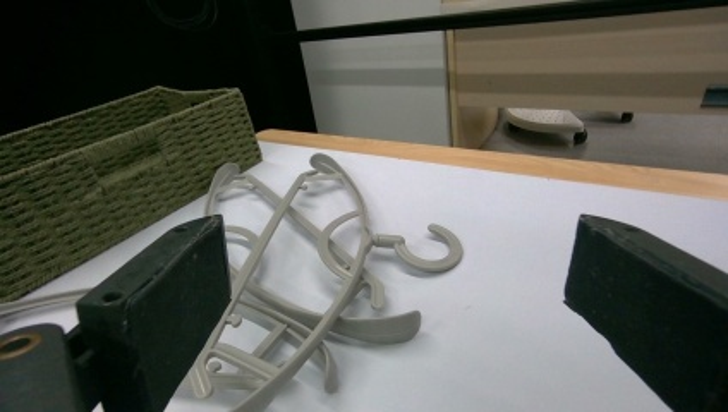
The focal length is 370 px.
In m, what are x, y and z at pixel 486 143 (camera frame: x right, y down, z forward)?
(0.624, -0.315, 1.887)

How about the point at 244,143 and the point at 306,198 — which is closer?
the point at 306,198

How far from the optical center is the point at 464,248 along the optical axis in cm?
35.3

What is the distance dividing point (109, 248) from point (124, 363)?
1.581 ft

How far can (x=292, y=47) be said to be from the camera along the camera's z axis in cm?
151.4

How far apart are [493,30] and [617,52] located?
0.401 meters

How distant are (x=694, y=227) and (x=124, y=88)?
1286 mm

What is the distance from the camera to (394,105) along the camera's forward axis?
1654 mm

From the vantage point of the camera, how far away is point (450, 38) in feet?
4.671

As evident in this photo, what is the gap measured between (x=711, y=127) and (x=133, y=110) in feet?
7.093

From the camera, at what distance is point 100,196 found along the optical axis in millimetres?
441

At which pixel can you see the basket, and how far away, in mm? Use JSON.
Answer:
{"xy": [103, 170], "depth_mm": 441}

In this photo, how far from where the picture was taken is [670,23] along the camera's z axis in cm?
107.0

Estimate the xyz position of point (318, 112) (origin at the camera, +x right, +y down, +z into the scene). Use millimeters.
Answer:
(-226, -469, 1882)

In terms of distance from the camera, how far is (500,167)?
49.0 cm

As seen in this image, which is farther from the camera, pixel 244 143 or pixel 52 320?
pixel 244 143

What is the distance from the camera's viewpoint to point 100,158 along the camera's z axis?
43.6 cm

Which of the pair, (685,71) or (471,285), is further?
(685,71)

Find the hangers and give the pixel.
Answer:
(335,258)
